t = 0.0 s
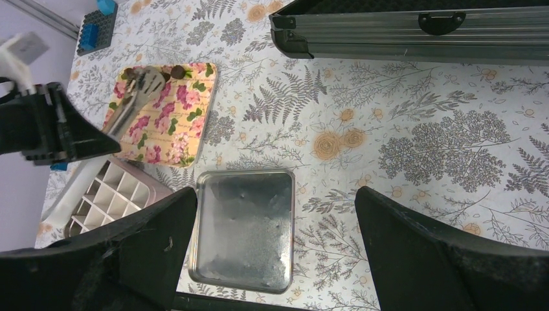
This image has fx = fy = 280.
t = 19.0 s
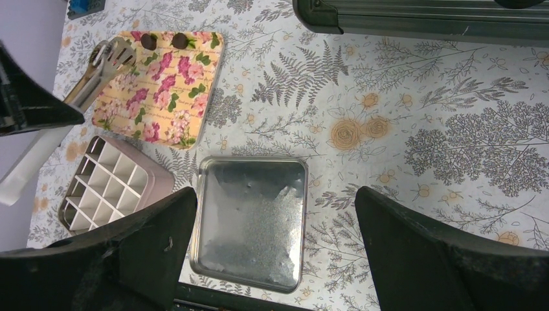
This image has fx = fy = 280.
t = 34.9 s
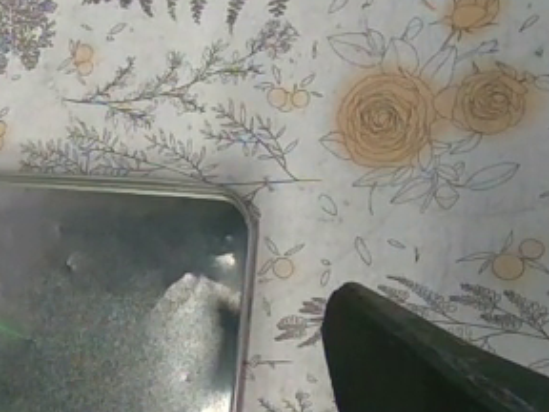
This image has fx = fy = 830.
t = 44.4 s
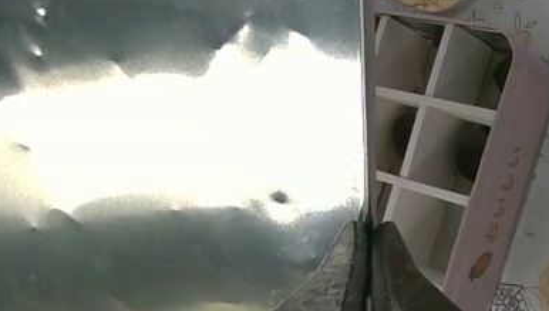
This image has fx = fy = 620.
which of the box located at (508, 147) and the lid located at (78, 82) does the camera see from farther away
I think the box.
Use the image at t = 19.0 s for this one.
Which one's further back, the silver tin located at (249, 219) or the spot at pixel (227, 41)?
I think the spot at pixel (227, 41).
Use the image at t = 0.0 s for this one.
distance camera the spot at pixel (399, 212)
The spot at pixel (399, 212) sits about 10.3 centimetres away.
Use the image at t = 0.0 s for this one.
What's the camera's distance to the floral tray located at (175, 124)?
About 56.8 centimetres from the camera.
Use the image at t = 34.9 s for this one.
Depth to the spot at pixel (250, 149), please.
It's roughly 38.3 centimetres from the lens.
